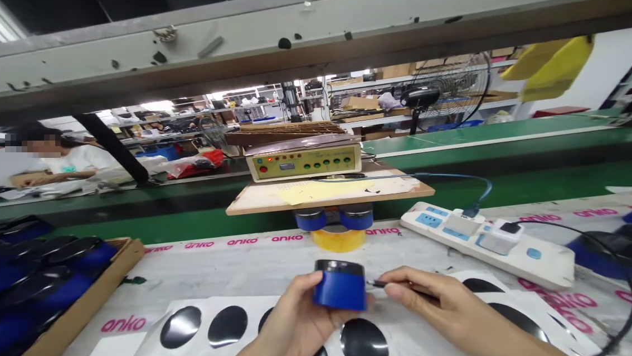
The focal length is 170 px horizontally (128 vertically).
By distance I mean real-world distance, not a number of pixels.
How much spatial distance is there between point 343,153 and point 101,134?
0.92 m

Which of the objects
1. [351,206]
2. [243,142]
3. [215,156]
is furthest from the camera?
[215,156]

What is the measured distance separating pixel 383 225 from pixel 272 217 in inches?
9.55

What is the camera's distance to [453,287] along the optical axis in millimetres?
177

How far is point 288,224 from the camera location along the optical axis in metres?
0.40

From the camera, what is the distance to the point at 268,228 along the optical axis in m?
0.40

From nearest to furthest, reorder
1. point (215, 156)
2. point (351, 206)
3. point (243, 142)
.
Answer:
point (351, 206) < point (243, 142) < point (215, 156)

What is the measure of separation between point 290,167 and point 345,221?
19.4 cm

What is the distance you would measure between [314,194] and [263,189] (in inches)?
5.03

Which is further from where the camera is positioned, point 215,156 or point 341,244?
point 215,156

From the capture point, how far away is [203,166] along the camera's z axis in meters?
0.80

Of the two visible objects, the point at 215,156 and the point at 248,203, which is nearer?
the point at 248,203

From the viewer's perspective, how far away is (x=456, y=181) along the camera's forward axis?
0.57 meters

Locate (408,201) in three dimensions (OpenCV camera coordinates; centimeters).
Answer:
(25.4, 8.8, 51.3)

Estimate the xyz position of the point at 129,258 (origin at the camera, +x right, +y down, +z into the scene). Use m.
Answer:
(-0.371, 0.213, 0.317)

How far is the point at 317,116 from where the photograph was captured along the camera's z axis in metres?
1.92

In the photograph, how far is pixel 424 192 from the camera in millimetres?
323

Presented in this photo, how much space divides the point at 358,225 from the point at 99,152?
2.38 metres

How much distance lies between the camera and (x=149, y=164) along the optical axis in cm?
86.0

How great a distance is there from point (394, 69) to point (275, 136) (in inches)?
72.92

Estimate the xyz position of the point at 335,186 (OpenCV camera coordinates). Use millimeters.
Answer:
(39, 24, 368)

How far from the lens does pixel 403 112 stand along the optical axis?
2073 mm

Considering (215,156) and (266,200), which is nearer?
(266,200)
